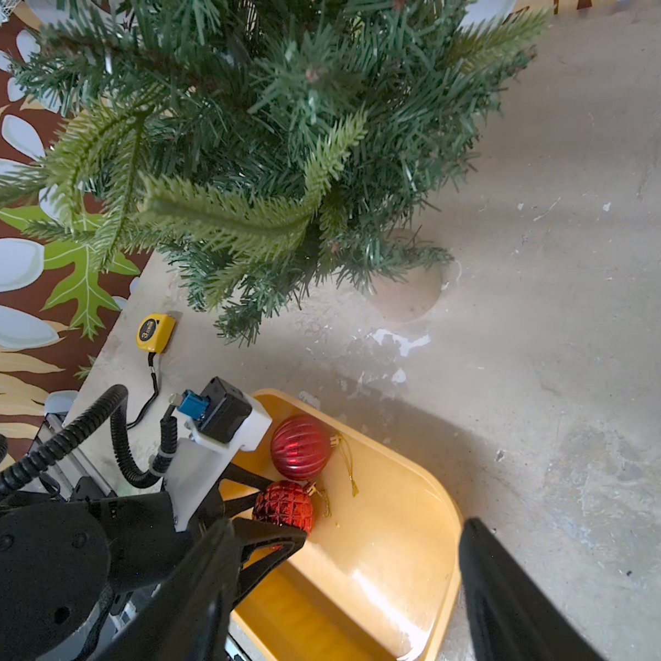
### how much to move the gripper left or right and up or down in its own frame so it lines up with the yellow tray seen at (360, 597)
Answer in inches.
0.4 in to the right and 9.6 in down

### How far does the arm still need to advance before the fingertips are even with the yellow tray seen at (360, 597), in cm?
12.5 cm

